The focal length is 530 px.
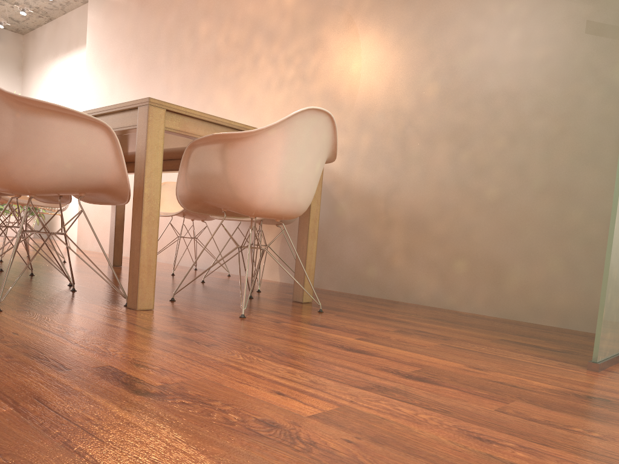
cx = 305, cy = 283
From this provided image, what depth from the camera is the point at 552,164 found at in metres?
2.67

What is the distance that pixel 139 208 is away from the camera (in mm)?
2051

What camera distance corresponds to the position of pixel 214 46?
4.48 meters

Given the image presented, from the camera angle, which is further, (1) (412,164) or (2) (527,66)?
(1) (412,164)

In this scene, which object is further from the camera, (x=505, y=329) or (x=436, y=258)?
(x=436, y=258)

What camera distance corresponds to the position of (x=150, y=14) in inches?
203

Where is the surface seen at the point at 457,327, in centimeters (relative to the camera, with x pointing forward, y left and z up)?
(235, -67, -19)

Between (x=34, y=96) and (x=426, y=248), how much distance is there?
823 centimetres

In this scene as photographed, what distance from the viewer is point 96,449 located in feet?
2.54

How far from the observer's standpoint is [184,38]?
188 inches

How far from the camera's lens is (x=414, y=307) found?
299cm

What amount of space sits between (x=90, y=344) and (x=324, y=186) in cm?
250

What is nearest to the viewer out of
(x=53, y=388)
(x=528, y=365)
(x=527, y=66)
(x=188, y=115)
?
(x=53, y=388)

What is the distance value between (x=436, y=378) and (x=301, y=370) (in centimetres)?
35

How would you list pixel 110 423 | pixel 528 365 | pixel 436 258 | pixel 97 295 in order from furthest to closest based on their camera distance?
pixel 436 258 → pixel 97 295 → pixel 528 365 → pixel 110 423

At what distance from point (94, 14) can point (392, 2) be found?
408cm

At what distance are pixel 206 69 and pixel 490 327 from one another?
133 inches

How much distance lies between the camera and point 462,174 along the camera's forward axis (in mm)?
2997

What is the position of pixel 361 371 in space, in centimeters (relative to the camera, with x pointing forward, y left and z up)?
(138, -14, -23)

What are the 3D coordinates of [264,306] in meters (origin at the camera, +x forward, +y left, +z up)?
(2.53, 0.20, -0.11)

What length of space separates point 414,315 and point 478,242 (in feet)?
2.03

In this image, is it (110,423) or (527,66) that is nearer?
(110,423)

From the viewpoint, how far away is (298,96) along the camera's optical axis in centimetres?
384
